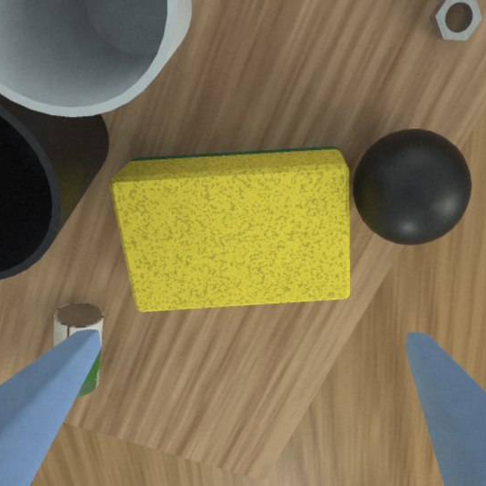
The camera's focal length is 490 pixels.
Which way to the sponge at 235,228 from the tool tip, left or right? left
Is the battery at 76,321 to your left, gripper-wise? yes
Could you estimate how far the nut at 468,22 is from the fingertips of the gripper in metres? Just the number. 0.193
For alignment with the cup at 23,179, how should the TCP move across and up or down in its own frame in metres? Just the number. Use signs: + is right and up. -0.126, 0.004
